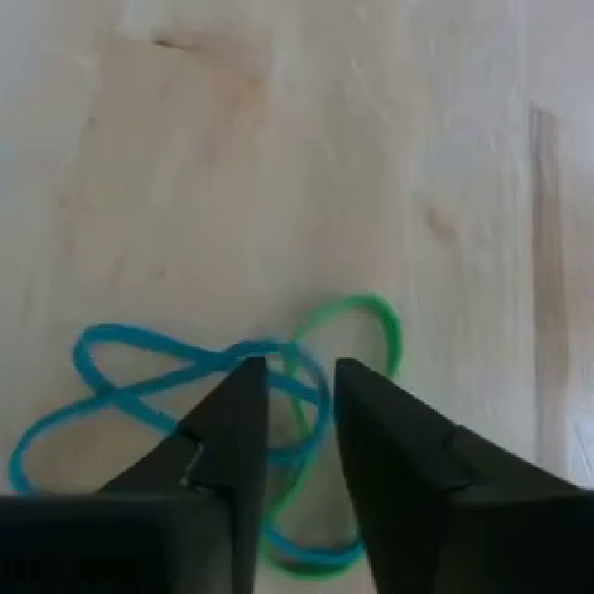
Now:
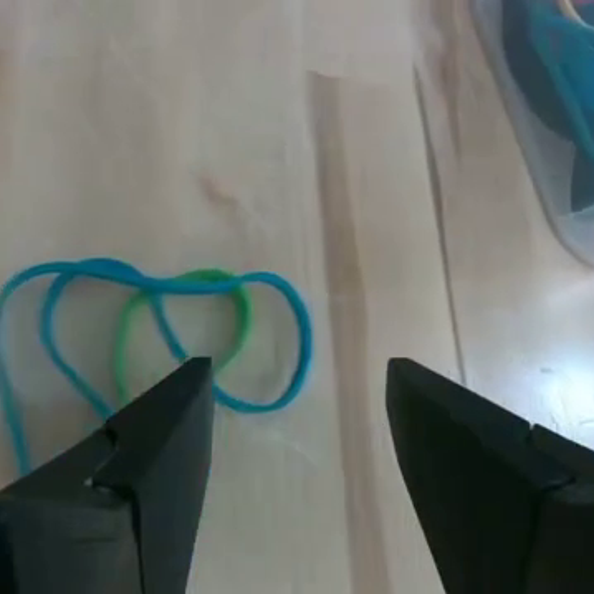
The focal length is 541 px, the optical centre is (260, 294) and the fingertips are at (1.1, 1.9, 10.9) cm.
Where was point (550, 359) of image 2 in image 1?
out of view
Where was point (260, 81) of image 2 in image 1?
[483, 112]
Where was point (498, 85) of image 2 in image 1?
out of view
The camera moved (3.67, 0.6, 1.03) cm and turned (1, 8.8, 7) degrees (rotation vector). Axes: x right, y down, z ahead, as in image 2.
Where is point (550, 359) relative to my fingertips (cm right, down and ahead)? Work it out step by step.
In image 1: out of view, so can't triangulate
Depth by eye ≈ 18.2 cm
Right of the camera = (x − centre x) × depth / focal length = (550 − 260) × 18.2 / 541 = 9.8 cm
Down from the camera = (y − centre y) × depth / focal length = (359 − 294) × 18.2 / 541 = 2.2 cm
From the fingertips = (right, down, depth) − fingertips = (9.8, 2.2, 18.2) − (1.1, 1.9, 10.9) = (8.7, 0.3, 7.3) cm
Would the fingertips close on that exact spot? no
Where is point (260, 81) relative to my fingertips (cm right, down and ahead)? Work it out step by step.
In image 1: (483, 112)
Lens distortion: small
Without the rotation = (483, 112) rotated by (-1, -8.8, -7) degrees = (369, 111)
Disparity in x = 369 − 260 = 109 px
Pixels from centre = 369 − 260 = 109 px
Depth = (focal length × move right − pixels from centre × move ahead) / disparity = (541 × 3.67 − 109 × 1.03) / 109 = (1985.47 − 112.27) / 109 = 1873.2 / 109 = 17.2 cm
Right of the camera = (x − centre x) × depth / focal length = (260 − 260) × 17.2 / 541 = 0.0 cm
Down from the camera = (y − centre y) × depth / focal length = (81 − 294) × 17.2 / 541 = -6.8 cm
From the fingertips = (right, down, depth) − fingertips = (0.0, -6.8, 17.2) − (1.1, 1.9, 10.9) = (-1.1, -8.7, 6.3) cm
Would the fingertips close on that exact spot? no
